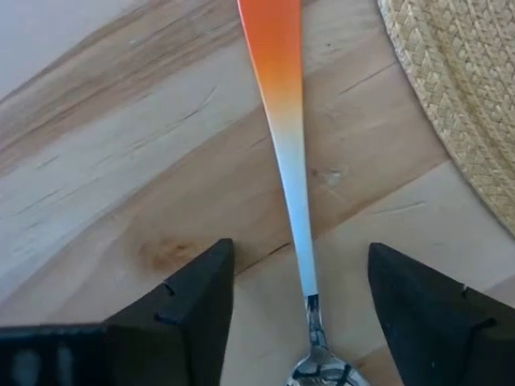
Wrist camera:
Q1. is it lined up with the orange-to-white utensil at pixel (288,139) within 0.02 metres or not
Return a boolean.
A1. false

